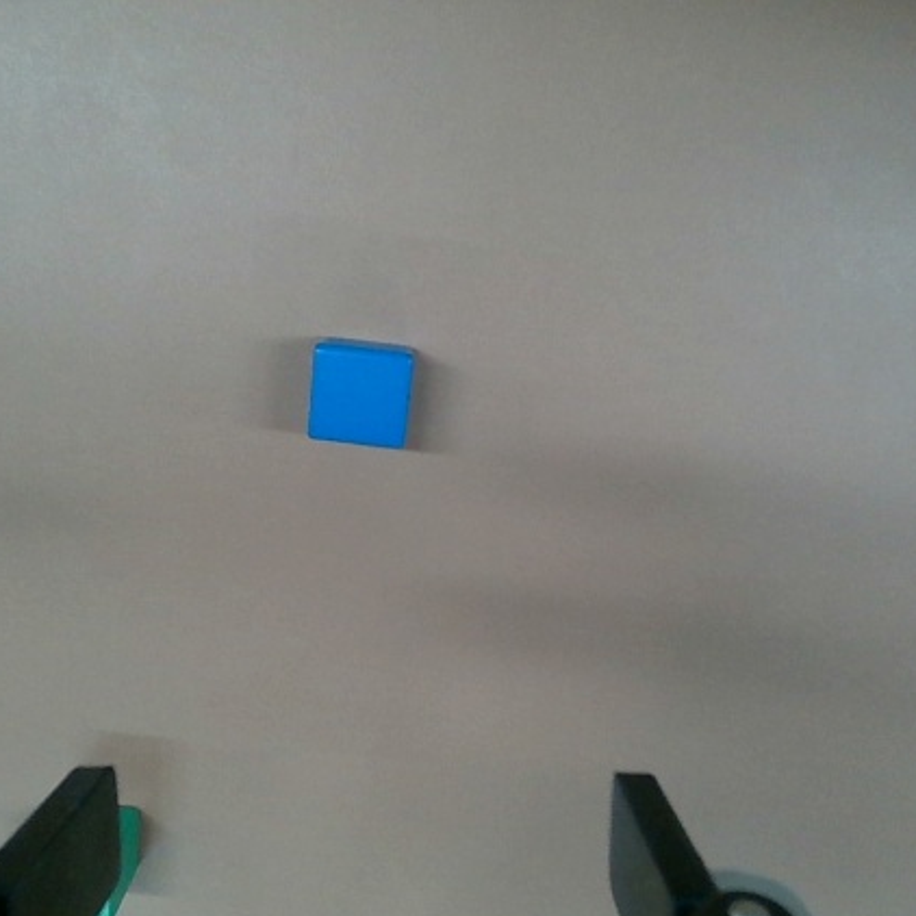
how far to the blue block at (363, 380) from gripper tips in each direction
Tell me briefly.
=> 2.0 cm left, 8.3 cm up and 27.6 cm forward.
